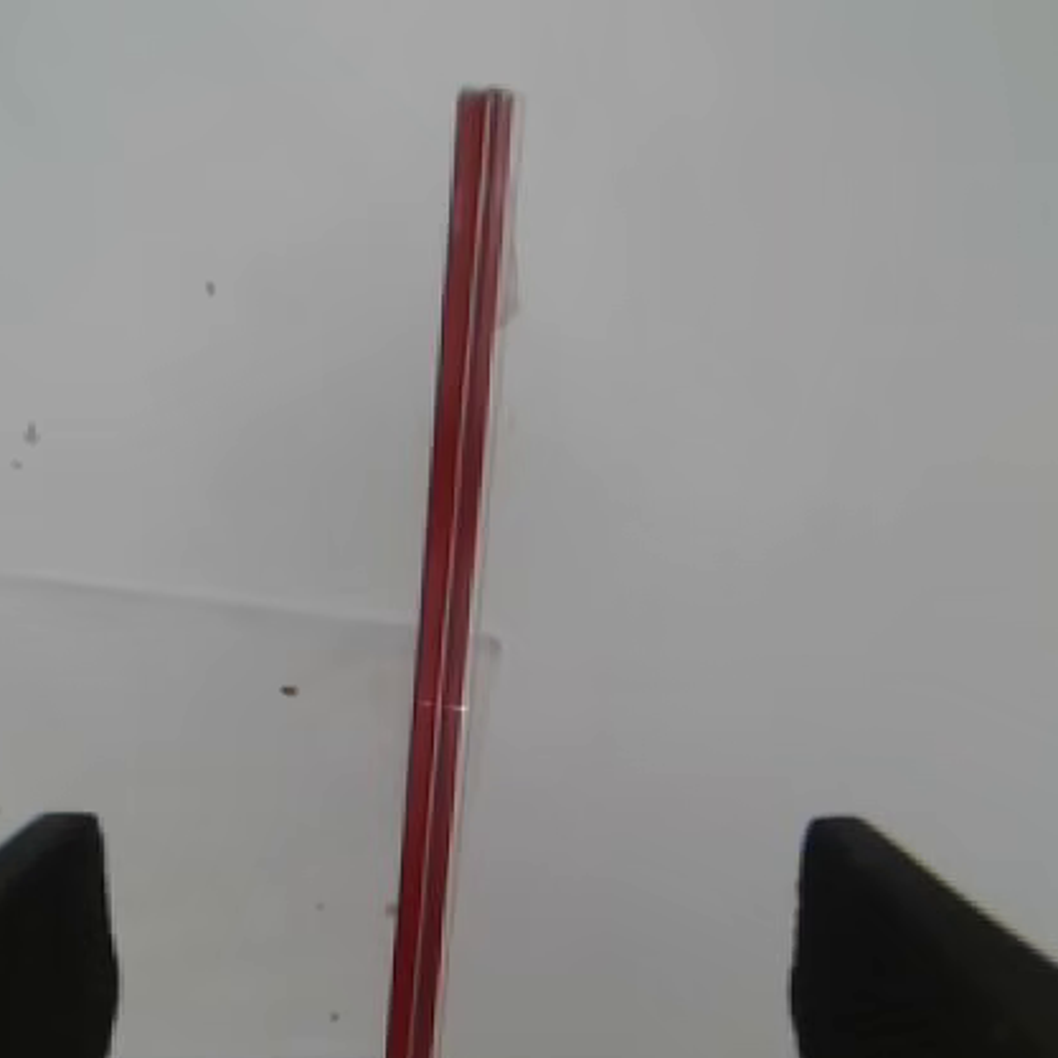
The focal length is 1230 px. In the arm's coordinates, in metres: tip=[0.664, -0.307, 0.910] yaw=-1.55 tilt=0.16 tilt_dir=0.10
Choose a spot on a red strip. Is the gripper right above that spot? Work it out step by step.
Red strip: pixel (485, 112)
Going straight down, the gripper lands at: (458, 587)
Error right in the picture ~ 0.004 m
Error up in the picture ~ 0.092 m
Picture right, in the arm's axes = (cos(yaw), sin(yaw)) = (cos(-1.55), sin(-1.55)) = (0.021, -1.000)
Picture up, in the arm's axes = (-sin(yaw), cos(yaw)) = (1.000, 0.021)
Move = error right * picture right + error up * picture up = 0.004 * (0.021, -1.000) + 0.092 * (1.000, 0.021) = (0.092, -0.002) m
New position = tip + move = (0.664, -0.307) + (0.092, -0.002) = (0.756, -0.309) m
Length of the move = sqrt(0.092**2 + (-0.002)**2) = 0.092 m
Lined up (within 0.02 m)? 0.092 >= 0.02, so no
